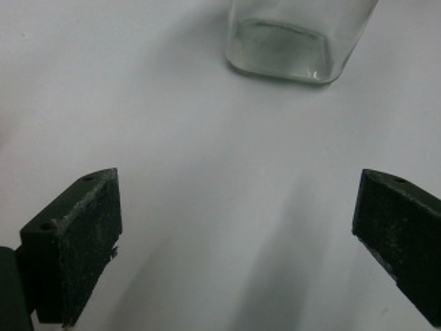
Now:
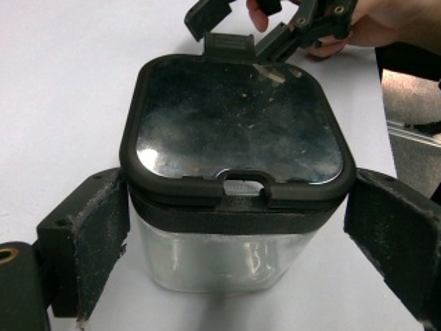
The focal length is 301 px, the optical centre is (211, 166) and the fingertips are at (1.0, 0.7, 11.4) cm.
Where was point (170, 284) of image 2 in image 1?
[240, 64]
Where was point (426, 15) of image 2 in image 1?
out of view
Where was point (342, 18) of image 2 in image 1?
out of view
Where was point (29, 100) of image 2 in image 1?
out of view
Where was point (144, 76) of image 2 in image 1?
out of view
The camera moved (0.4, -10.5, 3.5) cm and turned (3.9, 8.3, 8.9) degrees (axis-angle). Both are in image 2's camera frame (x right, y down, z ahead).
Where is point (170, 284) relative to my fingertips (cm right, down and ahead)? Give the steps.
Same point in image 1: (240, 64)
Lens distortion: small
Corrected for the turn = (240, 64) rotated by (-3.9, -8.3, -8.9) degrees = (182, 86)
Shift in y = 86 - 284 = -198 px
Pixels from centre = 86 - 166 = -80 px
Depth = (focal length · move down - pixels from centre · move ahead) / shift = (301 · (-10.5) - (-80) · 3.5) / (-198) = (-3160.5 - (-280)) / (-198) = -2880.5 / (-198) = 14.5 cm
Right of the camera = (x - centre x) · depth / focal length = (170 - 211) · 14.5 / 301 = -2.0 cm
Down from the camera = (y - centre y) · depth / focal length = (284 - 166) · 14.5 / 301 = 5.7 cm
From the fingertips = (right, down, depth) - fingertips = (-2.0, 5.7, 14.5) - (1.0, 0.7, 11.4) = (-3.0, 5.0, 3.1) cm
Between the fingers? no
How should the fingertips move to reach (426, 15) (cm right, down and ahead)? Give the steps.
Same point in image 1: out of view, so can't triangulate
Depth ≈ 24.4 cm
Right of the camera ≈ 17.6 cm
Down from the camera ≈ -12.3 cm
From the fingertips = (right, down, depth) - fingertips = (17.6, -12.3, 24.4) - (1.0, 0.7, 11.4) = (16.6, -13.0, 13.0) cm
Between the fingers? no
